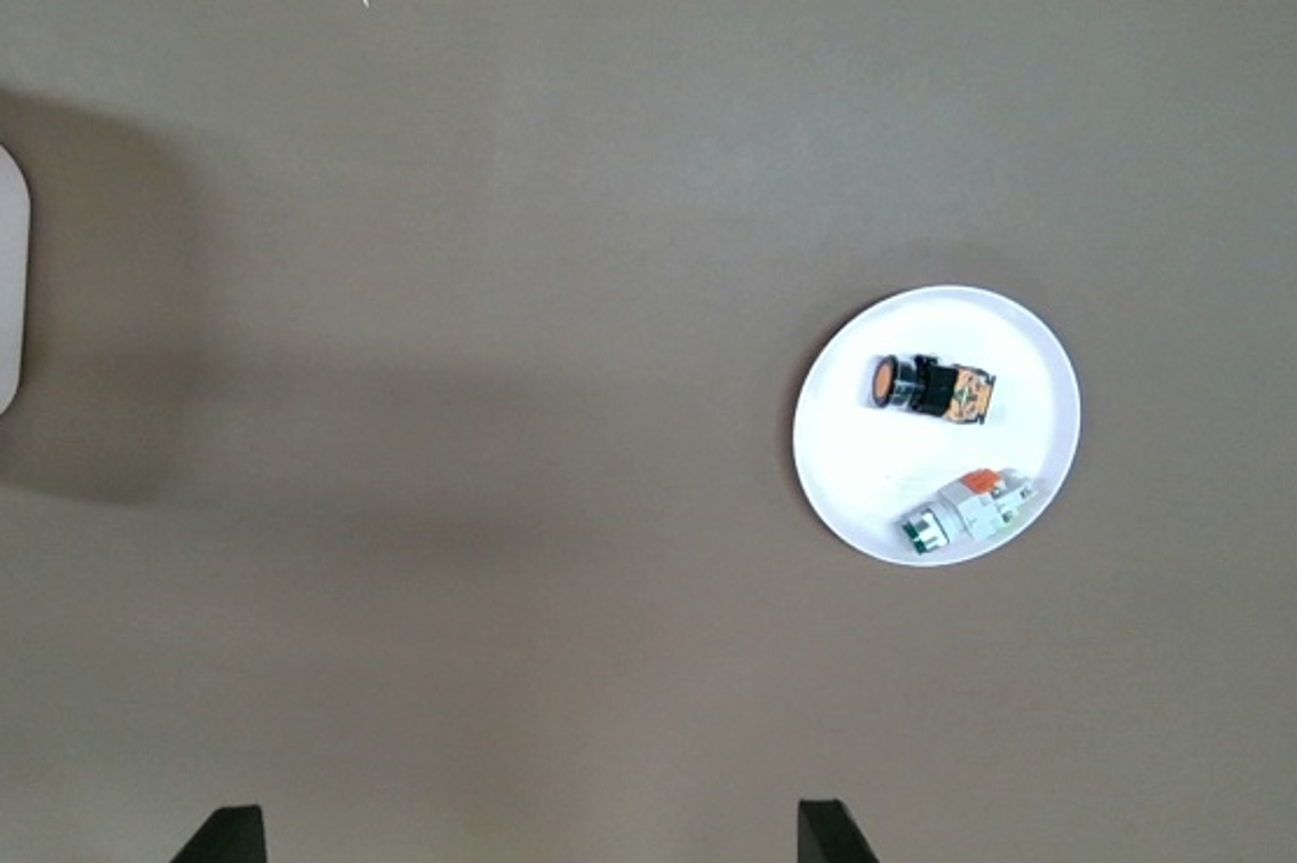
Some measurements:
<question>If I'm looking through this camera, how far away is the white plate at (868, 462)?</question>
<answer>It's 60.4 centimetres away.</answer>
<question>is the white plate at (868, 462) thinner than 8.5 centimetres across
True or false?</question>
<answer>false</answer>
